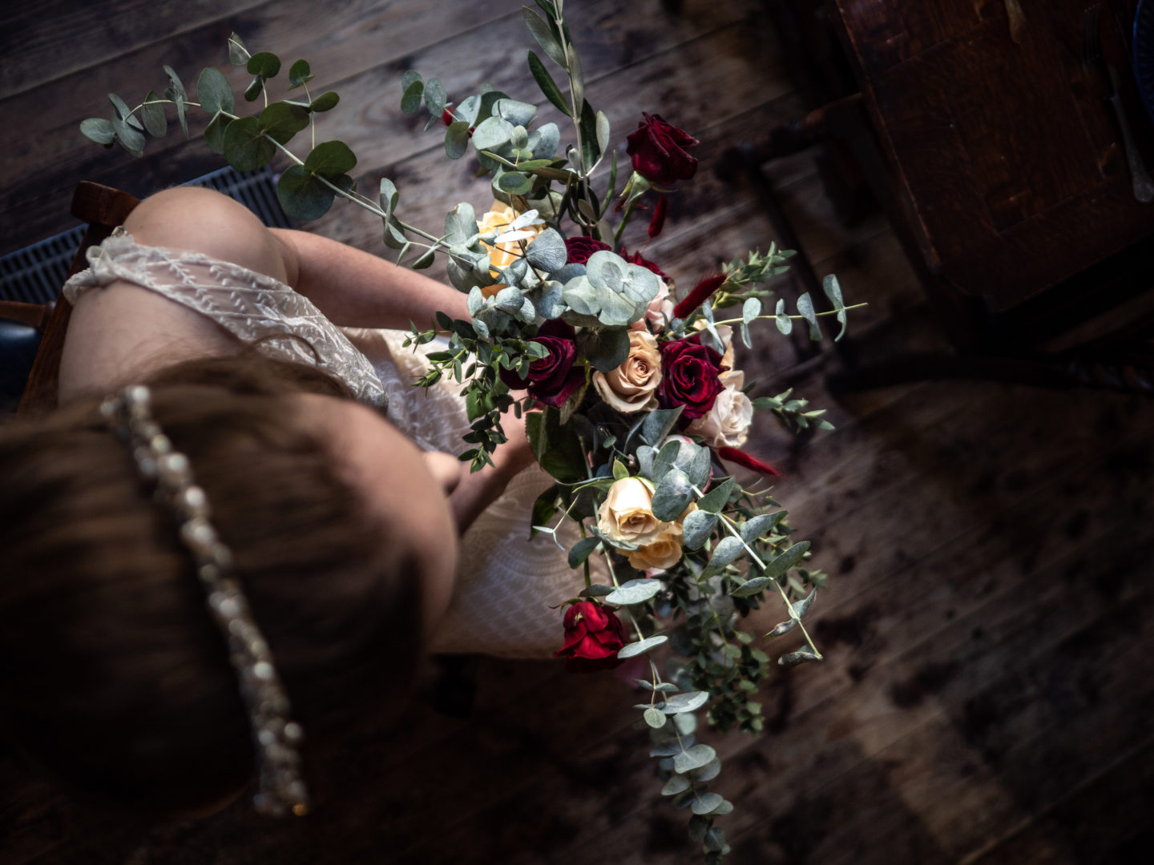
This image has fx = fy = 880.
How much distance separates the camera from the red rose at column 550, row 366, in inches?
Approximately 27.2 inches.
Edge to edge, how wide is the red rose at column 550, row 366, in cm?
It measures about 6.5 centimetres.
